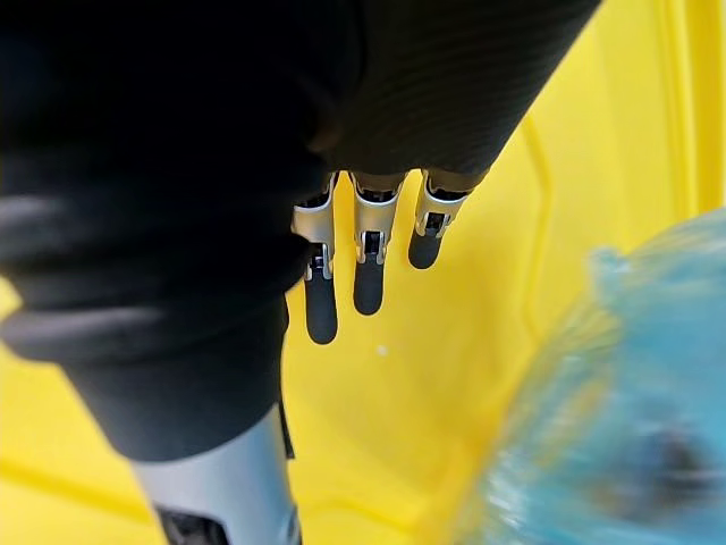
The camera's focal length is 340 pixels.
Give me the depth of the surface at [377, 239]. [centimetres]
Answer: about 14.6 centimetres
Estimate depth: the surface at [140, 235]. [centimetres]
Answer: about 4.3 centimetres
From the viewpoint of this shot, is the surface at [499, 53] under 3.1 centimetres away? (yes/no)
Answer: no
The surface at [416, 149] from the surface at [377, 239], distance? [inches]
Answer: about 2.8 inches
